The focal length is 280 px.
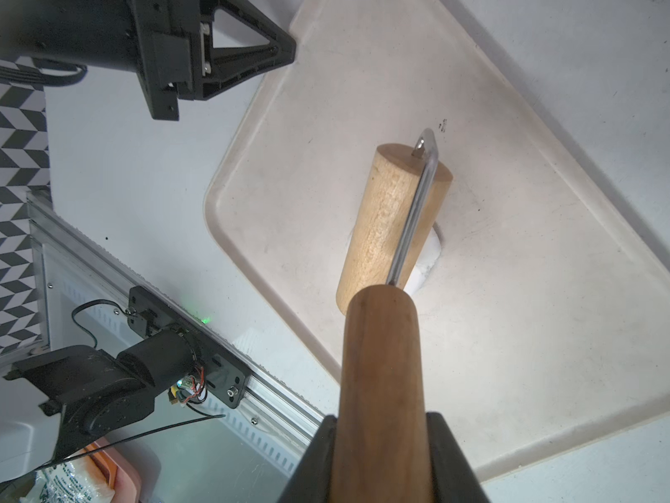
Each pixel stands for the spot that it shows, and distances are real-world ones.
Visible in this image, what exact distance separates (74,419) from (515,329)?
1.292 feet

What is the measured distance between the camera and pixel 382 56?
0.214 metres

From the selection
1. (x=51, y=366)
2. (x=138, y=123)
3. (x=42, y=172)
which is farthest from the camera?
(x=42, y=172)

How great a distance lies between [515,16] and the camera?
177 mm

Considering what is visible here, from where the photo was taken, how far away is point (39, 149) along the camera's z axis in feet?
1.426

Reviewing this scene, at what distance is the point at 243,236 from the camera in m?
0.316

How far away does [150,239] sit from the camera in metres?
0.384

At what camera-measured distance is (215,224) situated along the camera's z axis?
1.072ft

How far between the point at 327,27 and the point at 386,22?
4.7 cm

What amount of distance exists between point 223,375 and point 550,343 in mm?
370

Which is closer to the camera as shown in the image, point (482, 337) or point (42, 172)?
point (482, 337)

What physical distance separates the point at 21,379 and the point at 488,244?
0.408m

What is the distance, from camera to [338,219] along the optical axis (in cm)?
26.2

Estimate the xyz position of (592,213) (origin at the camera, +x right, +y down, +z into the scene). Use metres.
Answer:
(0.178, -0.024, 0.182)

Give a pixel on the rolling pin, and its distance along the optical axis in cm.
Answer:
(376, 225), 14.4 cm

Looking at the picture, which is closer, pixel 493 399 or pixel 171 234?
pixel 493 399

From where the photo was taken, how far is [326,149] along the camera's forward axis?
25.0 centimetres

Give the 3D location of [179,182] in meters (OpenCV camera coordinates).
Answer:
(-0.173, -0.072, 0.335)
